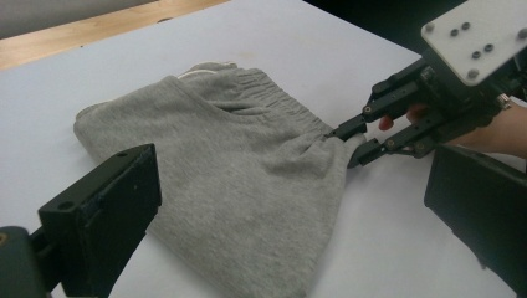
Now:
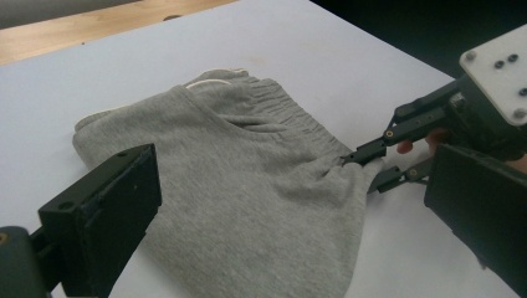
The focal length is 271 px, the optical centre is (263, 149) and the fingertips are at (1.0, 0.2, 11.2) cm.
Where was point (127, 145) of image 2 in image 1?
[123, 131]
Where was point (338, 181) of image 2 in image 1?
[320, 154]
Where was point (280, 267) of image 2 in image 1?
[266, 231]
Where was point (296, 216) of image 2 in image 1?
[282, 188]
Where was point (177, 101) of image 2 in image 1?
[168, 89]
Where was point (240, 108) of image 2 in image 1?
[228, 95]
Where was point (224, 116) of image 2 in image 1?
[212, 101]
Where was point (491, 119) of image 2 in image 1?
[453, 84]
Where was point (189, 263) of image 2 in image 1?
[182, 230]
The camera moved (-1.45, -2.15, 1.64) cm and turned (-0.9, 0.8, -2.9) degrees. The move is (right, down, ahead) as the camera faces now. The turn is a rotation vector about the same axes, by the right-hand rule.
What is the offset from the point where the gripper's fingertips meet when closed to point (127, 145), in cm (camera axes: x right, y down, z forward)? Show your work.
Same point in image 1: (123, 131)
Lens distortion: small
Without the rotation = (123, 131) rotated by (0.9, -0.8, 2.9) degrees = (119, 119)
Shift in y = 119 - 145 = -26 px
Pixels from centre = 119 - 149 = -30 px
Depth = (focal length · move down - pixels from centre · move ahead) / shift = (271 · (-2.15) - (-30) · 1.64) / (-26) = (-582.65 - (-49.2)) / (-26) = -533.45 / (-26) = 20.5 cm
Right of the camera = (x - centre x) · depth / focal length = (127 - 263) · 20.5 / 271 = -10.3 cm
Down from the camera = (y - centre y) · depth / focal length = (145 - 149) · 20.5 / 271 = -0.3 cm
Offset = (right, down, depth) - fingertips = (-10.3, -0.3, 20.5) - (1.0, 0.2, 11.2) = (-11.3, -0.5, 9.3) cm
Is that point where the fingertips would close? no
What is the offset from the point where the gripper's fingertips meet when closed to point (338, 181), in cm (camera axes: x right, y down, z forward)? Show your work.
Same point in image 1: (320, 154)
Lens distortion: small
Without the rotation = (320, 154) rotated by (0.9, -0.8, 2.9) degrees = (316, 153)
Shift in y = 153 - 181 = -28 px
Pixels from centre = 153 - 149 = 4 px
Depth = (focal length · move down - pixels from centre · move ahead) / shift = (271 · (-2.15) - 4 · 1.64) / (-28) = (-582.65 - 6.56) / (-28) = -589.21 / (-28) = 21.0 cm
Right of the camera = (x - centre x) · depth / focal length = (338 - 263) · 21.0 / 271 = 5.8 cm
Down from the camera = (y - centre y) · depth / focal length = (181 - 149) · 21.0 / 271 = 2.5 cm
Offset = (right, down, depth) - fingertips = (5.8, 2.5, 21.0) - (1.0, 0.2, 11.2) = (4.8, 2.3, 9.8) cm
Is that point where the fingertips would close? no
